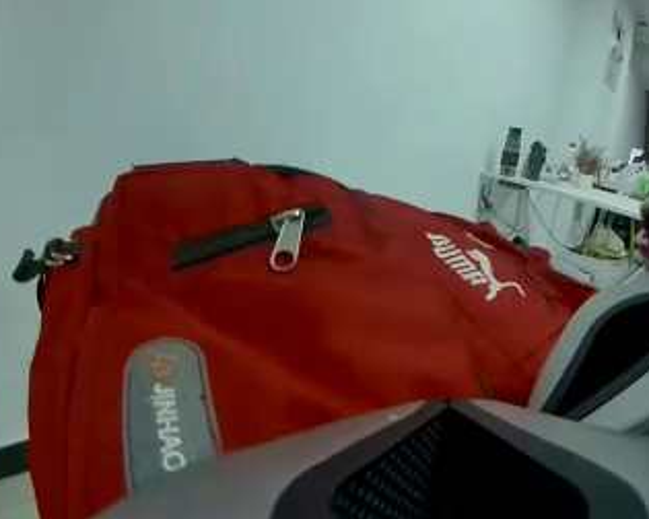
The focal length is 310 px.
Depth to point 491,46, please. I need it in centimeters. approximately 109.5 cm
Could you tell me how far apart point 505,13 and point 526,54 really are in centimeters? approximately 30.0 cm
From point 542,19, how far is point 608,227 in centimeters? approximately 157.6 cm
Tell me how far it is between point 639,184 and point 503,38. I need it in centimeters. approximately 155.1 cm
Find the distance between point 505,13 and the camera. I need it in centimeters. approximately 105.2 cm
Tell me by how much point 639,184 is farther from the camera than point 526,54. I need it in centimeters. approximately 20.3 cm
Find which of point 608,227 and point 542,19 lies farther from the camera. point 608,227
